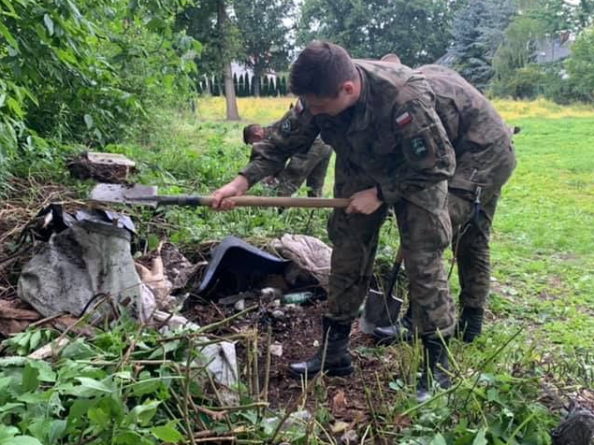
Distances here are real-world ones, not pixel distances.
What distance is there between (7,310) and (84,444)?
4.99ft

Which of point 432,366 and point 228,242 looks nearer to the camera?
point 432,366

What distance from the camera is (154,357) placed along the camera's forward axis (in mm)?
2029

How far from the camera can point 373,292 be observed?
3.53m

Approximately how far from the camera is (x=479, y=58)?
125 ft

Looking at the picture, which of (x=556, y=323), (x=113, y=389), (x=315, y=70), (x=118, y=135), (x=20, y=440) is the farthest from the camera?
(x=118, y=135)

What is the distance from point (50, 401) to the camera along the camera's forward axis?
1.46 metres

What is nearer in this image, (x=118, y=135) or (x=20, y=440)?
(x=20, y=440)

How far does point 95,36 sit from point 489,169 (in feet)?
9.42

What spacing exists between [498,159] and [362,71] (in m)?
0.99

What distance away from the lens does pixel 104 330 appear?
242 centimetres

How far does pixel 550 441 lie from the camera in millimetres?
2016

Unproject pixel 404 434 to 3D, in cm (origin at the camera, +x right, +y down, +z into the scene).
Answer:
(42, 82, 221)

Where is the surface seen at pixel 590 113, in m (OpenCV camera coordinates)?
(13.05, -4.80, 26.49)

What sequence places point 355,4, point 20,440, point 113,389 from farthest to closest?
point 355,4 → point 113,389 → point 20,440

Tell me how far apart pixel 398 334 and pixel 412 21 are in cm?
3815

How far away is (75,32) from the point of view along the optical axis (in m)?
3.85

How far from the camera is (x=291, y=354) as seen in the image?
10.8ft

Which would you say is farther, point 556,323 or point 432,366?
point 556,323

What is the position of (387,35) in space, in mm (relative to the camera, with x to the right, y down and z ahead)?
(5675, -11686, 37569)

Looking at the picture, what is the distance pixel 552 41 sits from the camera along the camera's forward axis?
4522 centimetres

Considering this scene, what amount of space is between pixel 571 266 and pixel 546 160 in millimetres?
7010

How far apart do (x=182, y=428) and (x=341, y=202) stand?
4.92 feet
